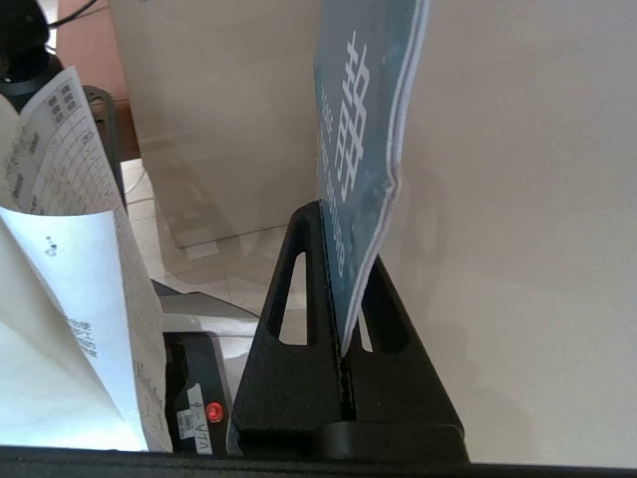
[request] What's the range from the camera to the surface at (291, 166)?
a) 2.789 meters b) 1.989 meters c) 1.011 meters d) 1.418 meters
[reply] c
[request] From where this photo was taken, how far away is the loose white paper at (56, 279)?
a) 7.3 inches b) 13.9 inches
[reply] a
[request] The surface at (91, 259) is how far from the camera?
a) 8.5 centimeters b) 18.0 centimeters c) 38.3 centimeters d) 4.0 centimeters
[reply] b
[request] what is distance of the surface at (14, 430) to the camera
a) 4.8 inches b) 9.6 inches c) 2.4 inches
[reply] b
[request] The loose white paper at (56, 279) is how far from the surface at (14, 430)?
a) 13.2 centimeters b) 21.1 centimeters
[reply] a
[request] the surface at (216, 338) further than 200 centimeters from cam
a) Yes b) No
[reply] b
